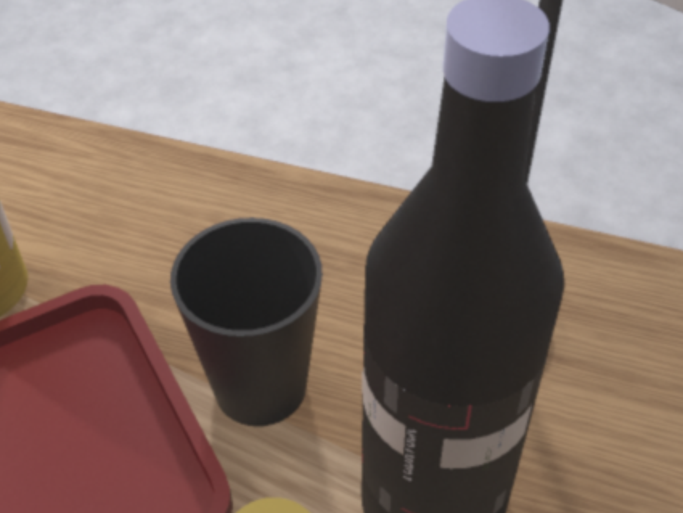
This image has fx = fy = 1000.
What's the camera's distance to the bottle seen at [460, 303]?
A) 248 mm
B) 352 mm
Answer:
B
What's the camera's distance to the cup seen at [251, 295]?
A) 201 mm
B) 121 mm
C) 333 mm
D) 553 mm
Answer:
D
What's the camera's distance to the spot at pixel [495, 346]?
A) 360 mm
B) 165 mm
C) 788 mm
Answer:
A
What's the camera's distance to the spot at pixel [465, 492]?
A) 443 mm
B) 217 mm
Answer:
A
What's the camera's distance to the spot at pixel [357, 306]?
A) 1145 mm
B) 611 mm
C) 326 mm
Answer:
B
